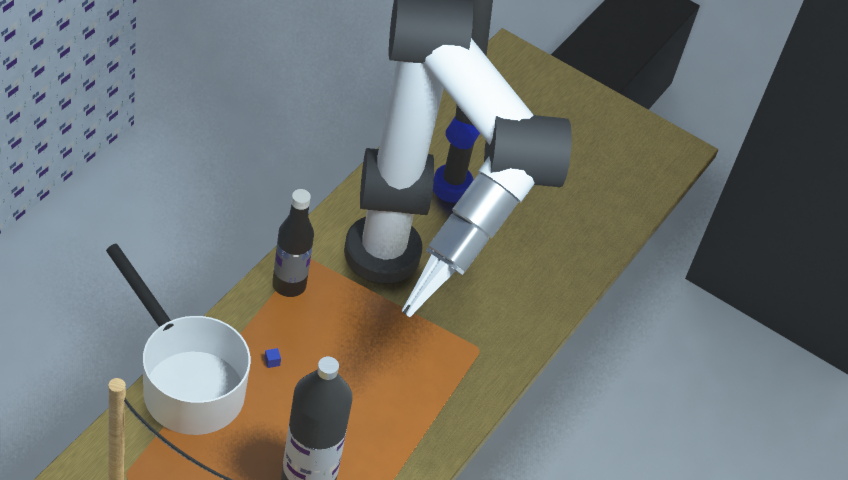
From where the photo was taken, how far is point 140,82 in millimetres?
4365

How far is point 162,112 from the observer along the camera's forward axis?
14.131 feet

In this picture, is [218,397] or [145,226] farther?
[145,226]

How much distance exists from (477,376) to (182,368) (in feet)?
1.630

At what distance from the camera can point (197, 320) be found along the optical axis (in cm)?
268.5

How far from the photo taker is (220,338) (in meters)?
2.709

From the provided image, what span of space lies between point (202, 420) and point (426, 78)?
25.48 inches

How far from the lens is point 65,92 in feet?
12.732

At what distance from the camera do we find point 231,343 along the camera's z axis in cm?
270.0

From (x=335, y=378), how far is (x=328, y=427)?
85mm

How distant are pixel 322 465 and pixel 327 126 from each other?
195.7 cm

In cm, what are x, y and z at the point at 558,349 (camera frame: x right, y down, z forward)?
(23.5, 19.1, 288.6)

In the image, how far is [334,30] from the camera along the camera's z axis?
4605 millimetres

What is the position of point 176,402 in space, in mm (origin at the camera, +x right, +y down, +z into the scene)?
(-387, 254, 2579)

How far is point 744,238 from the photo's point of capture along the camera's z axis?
13.107ft

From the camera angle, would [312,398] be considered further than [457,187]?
No

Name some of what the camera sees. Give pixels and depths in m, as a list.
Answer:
- cube (272, 358): 2.739 m
- bottle (294, 248): 2.755 m

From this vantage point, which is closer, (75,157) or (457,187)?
(457,187)
